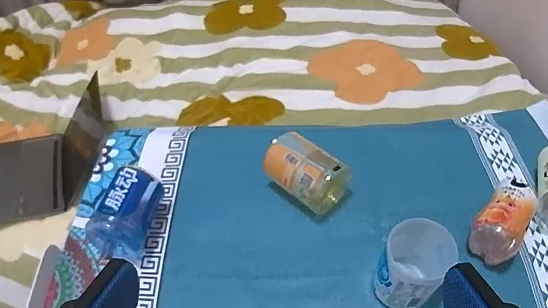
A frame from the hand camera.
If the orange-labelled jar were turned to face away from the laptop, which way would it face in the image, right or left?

right

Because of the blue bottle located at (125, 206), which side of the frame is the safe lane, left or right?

right

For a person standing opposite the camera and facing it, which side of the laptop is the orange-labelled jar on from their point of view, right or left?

left

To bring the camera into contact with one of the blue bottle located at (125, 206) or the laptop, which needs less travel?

the blue bottle

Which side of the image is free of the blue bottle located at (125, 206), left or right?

right

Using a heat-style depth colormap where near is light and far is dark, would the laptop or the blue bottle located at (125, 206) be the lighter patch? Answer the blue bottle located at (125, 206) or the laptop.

the blue bottle

